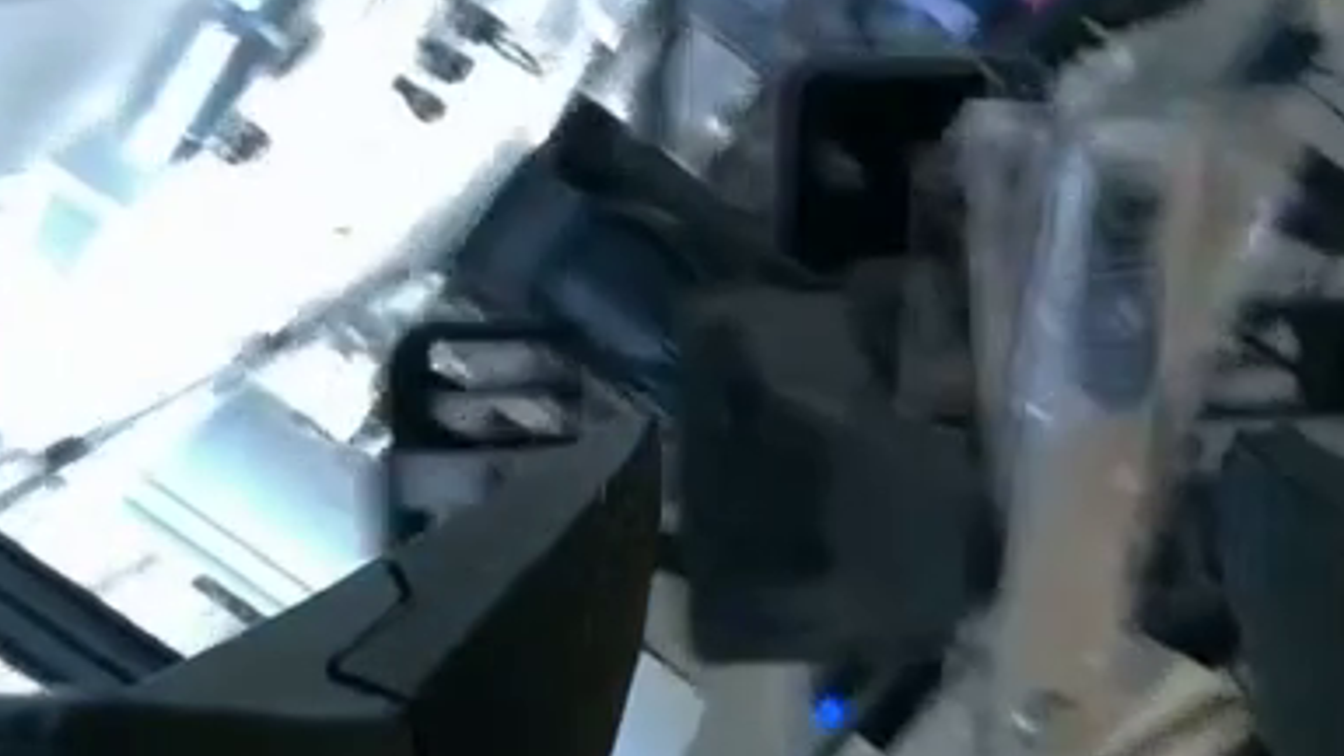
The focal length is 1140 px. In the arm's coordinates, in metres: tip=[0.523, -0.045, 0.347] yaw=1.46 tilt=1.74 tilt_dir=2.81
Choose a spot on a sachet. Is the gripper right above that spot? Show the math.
Sachet: pixel (1097, 320)
Going straight down, the gripper lands at: (1015, 523)
Gap right in the image ≈ 0.020 m
Gap up in the image ≈ -0.005 m (measured parallel to the ground, though from here the point appears above the landing spot)
Image right, in the arm's axes = (cos(yaw), sin(yaw)) = (cos(1.46), sin(1.46)) = (0.111, 0.994)
Image up, in the arm's axes = (-sin(yaw), cos(yaw)) = (-0.994, 0.111)
Move = gap right × image right + gap up × image up = 0.020 × (0.111, 0.994) + (-0.005) × (-0.994, 0.111) = (0.007, 0.019) m
New position = tip + move = (0.523, -0.045) + (0.007, 0.019) = (0.530, -0.026) m
Length of the move = √(0.007² + 0.019²) = 0.02025 m
Lined up (within 0.02 m)? 0.02025 ≥ 0.02, so no
